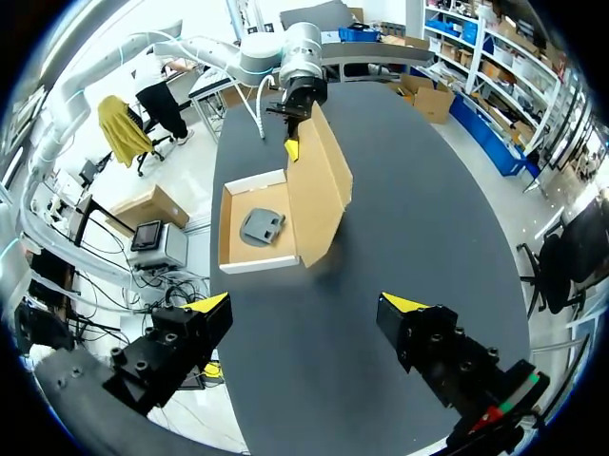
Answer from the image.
* **the box at (258, 263) depth:** 33.3 cm.
* **nearer the camera, the point at (220, 147) or the stand at (262, 225):** The stand at (262, 225).
* **camera proximity the point at (188, 271) vs the table at (428, 190):** The table at (428, 190).
* **3D dist the table at (428, 190) to the stand at (262, 225):** 38.1 cm.
* **larger camera distance the point at (242, 311) or the point at (213, 158):** The point at (213, 158).
